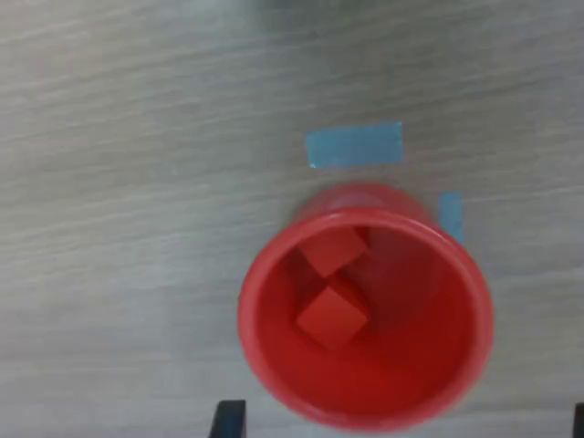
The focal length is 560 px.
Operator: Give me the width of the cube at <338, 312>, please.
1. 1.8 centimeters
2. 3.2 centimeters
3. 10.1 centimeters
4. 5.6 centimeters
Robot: 2.
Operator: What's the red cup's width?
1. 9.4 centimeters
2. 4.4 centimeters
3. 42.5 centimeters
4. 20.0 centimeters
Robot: 1.
